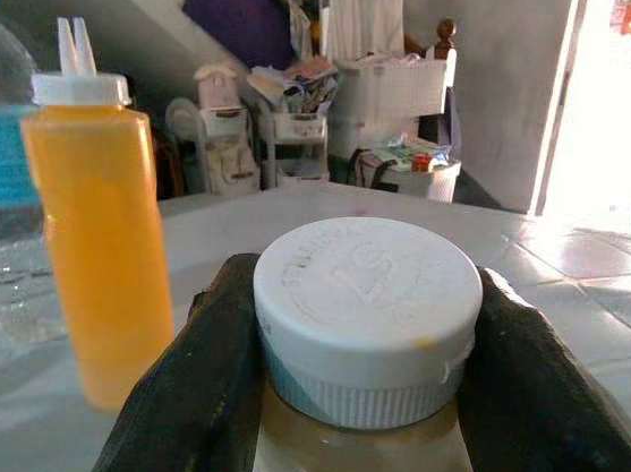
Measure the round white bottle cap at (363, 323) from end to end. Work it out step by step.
True span: about 3.2 cm
Opposite edges: (259, 323), (474, 323)
Span in pixels = 474 - 259 = 215 px
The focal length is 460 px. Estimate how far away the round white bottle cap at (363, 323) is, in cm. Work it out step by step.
Depth = focal length * true span / span in pixels = 460 * 3.2 / 215 = 6.8 cm
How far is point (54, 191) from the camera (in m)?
0.200
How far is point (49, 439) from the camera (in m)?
0.229
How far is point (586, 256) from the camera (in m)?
0.483
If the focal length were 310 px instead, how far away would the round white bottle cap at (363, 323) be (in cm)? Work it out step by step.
Depth = focal length * true span / span in pixels = 310 * 3.2 / 215 = 4.6 cm
